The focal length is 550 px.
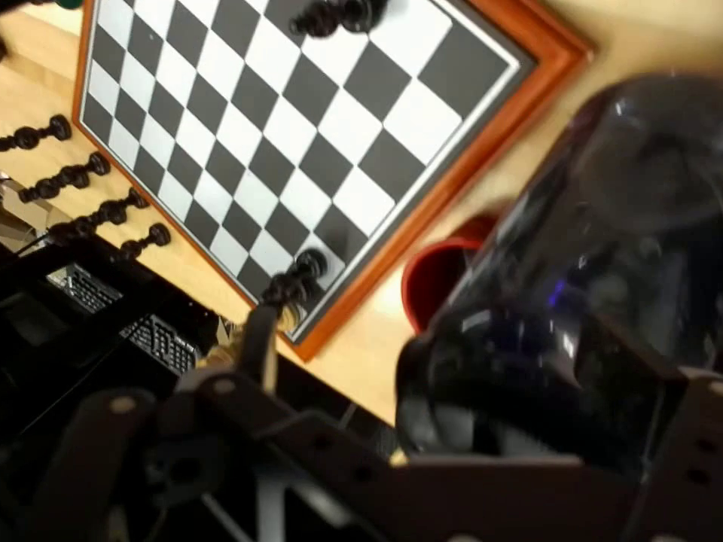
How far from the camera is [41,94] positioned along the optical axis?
61.6 cm

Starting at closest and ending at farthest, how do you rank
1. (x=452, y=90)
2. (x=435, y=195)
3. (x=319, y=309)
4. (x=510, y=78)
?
(x=510, y=78) < (x=452, y=90) < (x=435, y=195) < (x=319, y=309)

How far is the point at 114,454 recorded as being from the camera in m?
0.090

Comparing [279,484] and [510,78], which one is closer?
[279,484]

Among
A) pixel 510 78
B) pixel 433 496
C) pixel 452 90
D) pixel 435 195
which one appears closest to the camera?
pixel 433 496

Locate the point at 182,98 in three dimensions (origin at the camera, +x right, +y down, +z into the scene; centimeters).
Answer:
(-15.2, -14.7, 46.0)

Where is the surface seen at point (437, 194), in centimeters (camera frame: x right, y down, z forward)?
(5.0, -5.1, 37.0)

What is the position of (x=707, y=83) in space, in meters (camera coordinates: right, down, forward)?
(0.151, -0.082, 0.252)

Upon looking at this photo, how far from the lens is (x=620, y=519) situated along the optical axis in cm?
8.5

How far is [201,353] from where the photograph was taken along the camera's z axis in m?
1.143

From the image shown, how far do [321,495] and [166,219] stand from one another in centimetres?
53.7

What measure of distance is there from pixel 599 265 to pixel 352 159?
23.3 centimetres

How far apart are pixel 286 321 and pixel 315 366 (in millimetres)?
64

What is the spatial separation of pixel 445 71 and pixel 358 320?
235 mm

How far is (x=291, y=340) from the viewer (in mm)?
524

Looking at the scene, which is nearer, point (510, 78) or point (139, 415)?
point (139, 415)

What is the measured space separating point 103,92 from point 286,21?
0.247 meters

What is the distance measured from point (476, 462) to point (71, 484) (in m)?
0.066

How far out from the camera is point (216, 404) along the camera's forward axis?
0.346ft

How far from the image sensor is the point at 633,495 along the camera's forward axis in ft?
0.290

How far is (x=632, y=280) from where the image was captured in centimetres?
19.2

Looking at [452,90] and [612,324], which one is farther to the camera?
[452,90]

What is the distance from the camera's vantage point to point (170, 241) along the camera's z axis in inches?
23.70
